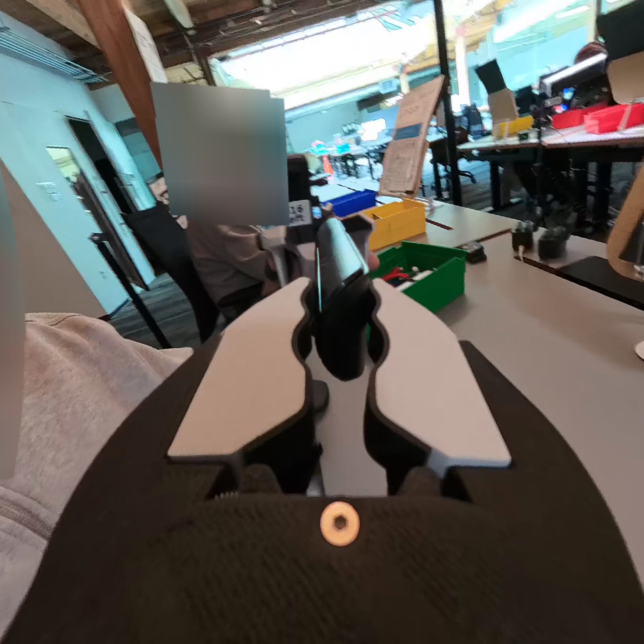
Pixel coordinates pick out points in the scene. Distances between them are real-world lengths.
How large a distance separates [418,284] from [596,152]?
1980 millimetres

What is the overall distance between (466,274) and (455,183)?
112.8 cm

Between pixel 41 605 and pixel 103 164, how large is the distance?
20.359 ft

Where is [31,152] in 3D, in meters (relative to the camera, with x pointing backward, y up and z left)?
(-3.581, 1.873, 3.129)

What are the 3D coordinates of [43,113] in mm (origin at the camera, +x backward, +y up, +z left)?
(-3947, 2562, 3341)

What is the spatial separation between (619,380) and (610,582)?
0.520m

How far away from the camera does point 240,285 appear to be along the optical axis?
1282mm

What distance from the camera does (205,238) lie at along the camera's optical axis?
121.3 centimetres

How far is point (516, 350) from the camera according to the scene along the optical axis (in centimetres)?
52.6

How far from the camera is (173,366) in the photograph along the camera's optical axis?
47.7 cm

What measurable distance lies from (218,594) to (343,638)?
17mm

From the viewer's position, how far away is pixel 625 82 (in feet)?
4.760

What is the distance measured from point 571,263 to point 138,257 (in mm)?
5363

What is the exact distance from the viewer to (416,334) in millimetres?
97

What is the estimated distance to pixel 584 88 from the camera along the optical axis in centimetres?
203.0

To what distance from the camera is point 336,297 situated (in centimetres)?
12.0

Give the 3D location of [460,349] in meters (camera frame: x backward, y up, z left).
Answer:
(-0.091, -0.007, -0.040)

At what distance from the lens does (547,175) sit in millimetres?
2145
